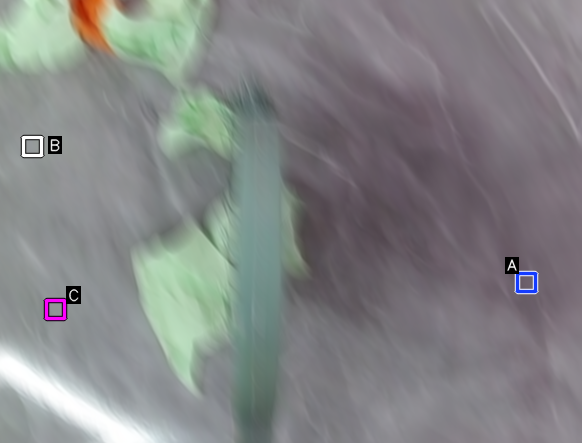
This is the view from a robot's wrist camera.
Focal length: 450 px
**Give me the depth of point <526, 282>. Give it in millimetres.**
about 272 mm

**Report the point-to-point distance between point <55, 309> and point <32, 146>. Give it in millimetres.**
about 110 mm

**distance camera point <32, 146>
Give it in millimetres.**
about 264 mm

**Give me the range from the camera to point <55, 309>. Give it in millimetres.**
about 252 mm

